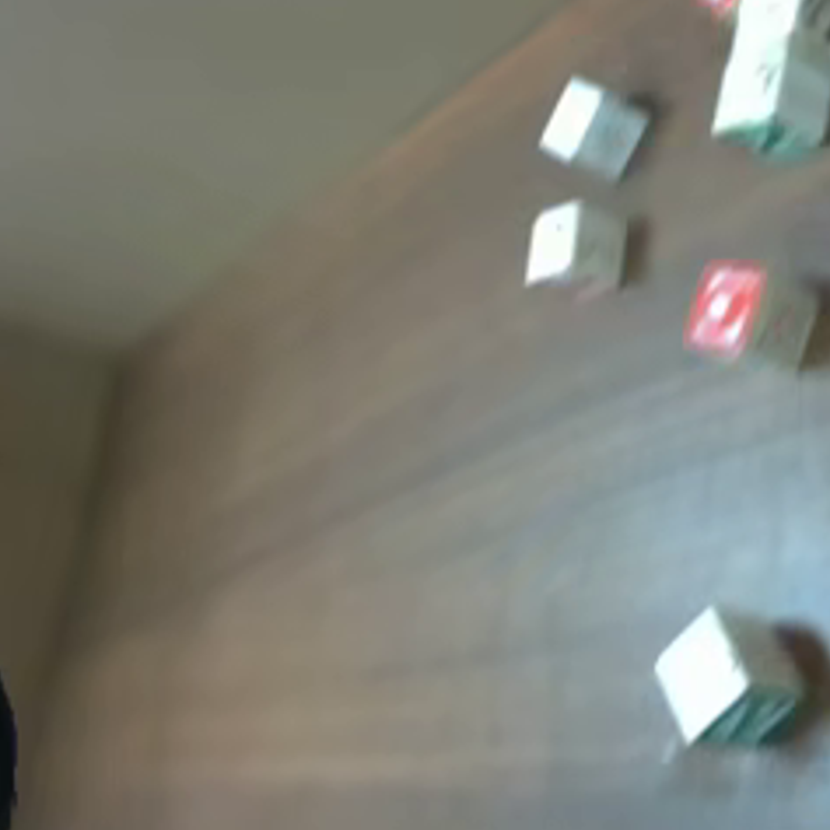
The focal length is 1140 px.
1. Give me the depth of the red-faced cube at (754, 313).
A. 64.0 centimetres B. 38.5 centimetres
B
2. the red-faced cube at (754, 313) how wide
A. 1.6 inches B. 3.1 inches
A
